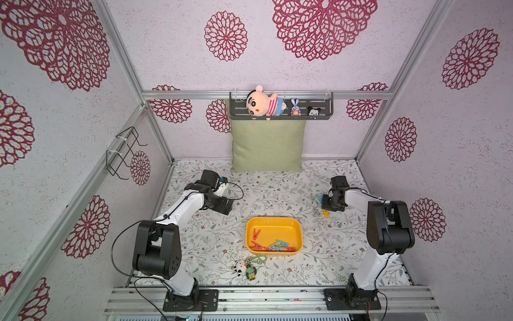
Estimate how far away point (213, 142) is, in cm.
119.9
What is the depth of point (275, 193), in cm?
108.1
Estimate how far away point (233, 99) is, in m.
0.954
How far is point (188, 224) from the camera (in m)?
0.964
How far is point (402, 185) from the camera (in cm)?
93.2
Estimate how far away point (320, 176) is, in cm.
115.8
